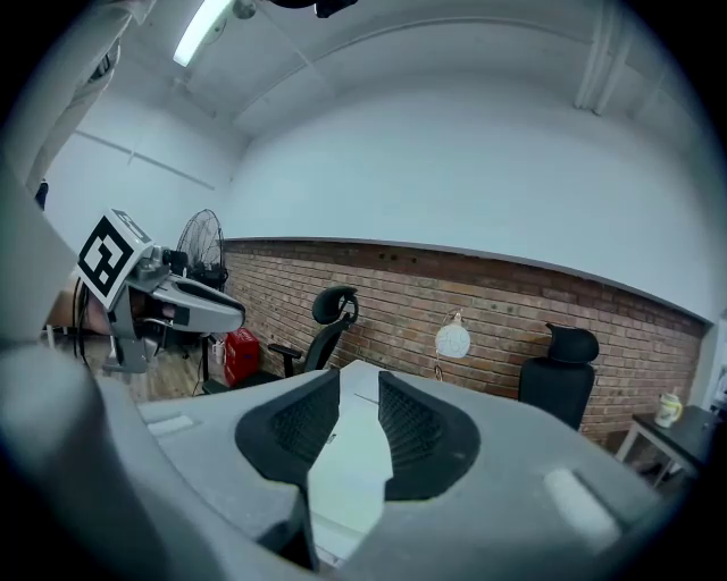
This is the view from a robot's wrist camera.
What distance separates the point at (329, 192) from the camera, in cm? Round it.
105
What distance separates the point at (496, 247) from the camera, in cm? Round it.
63
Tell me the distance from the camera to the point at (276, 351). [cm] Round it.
103
